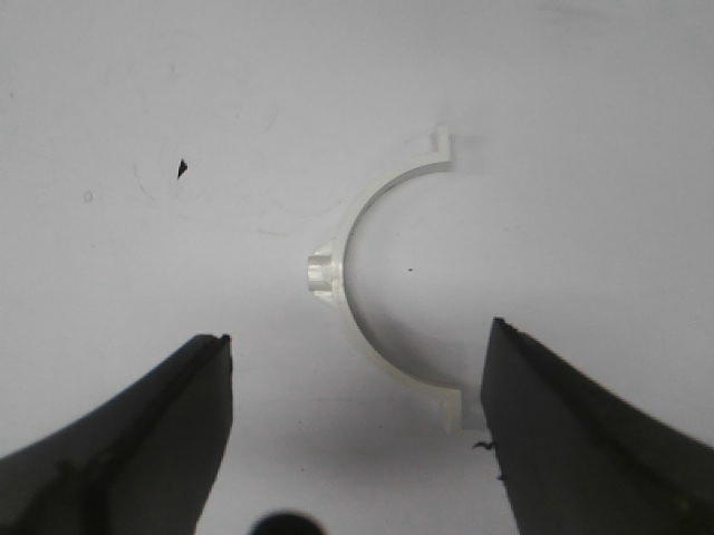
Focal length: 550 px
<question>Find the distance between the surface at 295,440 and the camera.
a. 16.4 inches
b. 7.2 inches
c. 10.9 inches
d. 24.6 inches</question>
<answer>c</answer>
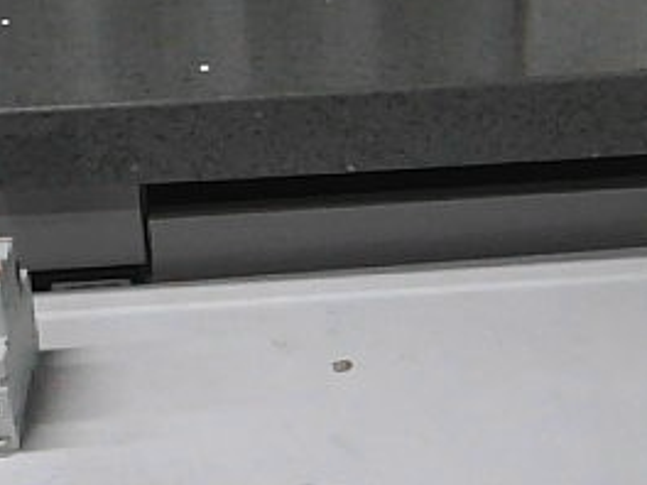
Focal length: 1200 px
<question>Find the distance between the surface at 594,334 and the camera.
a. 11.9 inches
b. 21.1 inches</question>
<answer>b</answer>
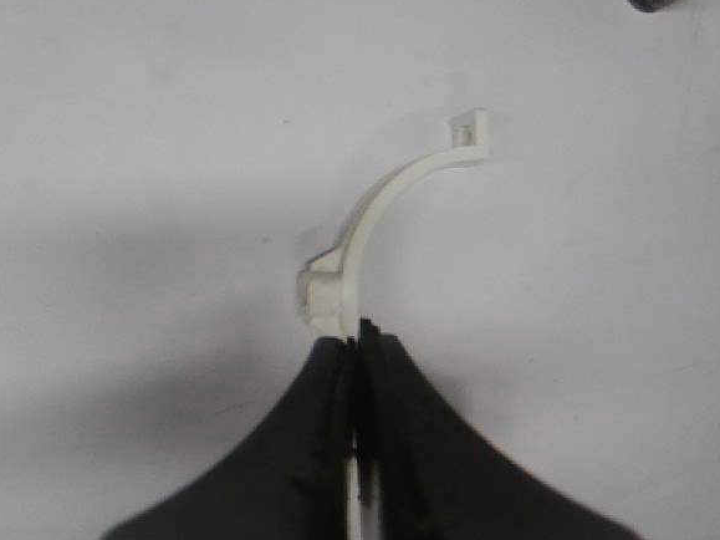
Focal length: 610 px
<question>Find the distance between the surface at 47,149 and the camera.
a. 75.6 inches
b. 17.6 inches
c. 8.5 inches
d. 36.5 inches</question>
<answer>c</answer>
